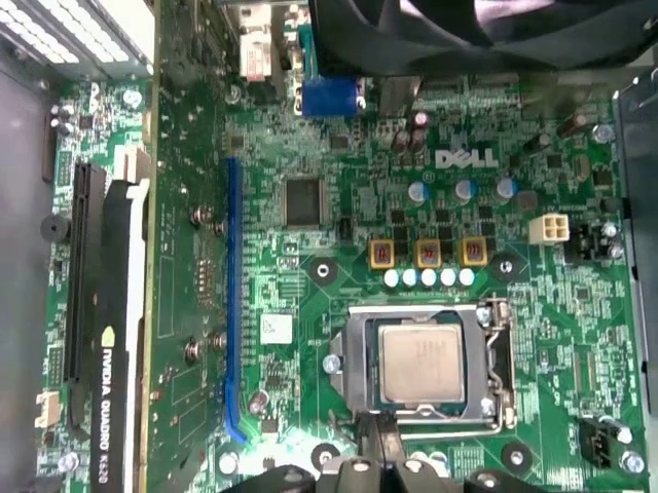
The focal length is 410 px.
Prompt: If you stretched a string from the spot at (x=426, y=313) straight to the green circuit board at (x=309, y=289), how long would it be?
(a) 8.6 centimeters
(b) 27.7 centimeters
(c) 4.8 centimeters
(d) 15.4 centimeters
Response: (c) 4.8 centimeters

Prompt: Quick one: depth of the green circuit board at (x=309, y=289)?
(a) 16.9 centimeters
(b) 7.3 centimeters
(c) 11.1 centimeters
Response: (a) 16.9 centimeters

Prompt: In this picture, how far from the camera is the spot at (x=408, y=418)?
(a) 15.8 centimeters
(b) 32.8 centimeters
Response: (a) 15.8 centimeters

